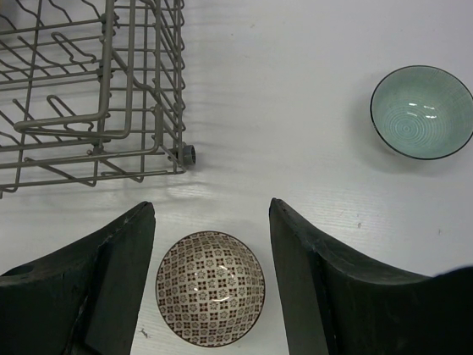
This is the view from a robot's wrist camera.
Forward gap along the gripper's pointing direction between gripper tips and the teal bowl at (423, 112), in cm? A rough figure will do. 22 cm
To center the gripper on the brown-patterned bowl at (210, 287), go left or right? left
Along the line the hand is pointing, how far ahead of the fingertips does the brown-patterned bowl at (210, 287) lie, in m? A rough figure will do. 0.06 m
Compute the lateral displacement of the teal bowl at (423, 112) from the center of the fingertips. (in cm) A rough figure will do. right: 25 cm
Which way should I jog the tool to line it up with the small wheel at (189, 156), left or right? left
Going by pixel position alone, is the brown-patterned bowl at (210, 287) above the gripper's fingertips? no
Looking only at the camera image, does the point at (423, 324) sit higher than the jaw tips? no
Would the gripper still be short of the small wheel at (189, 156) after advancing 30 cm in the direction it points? no
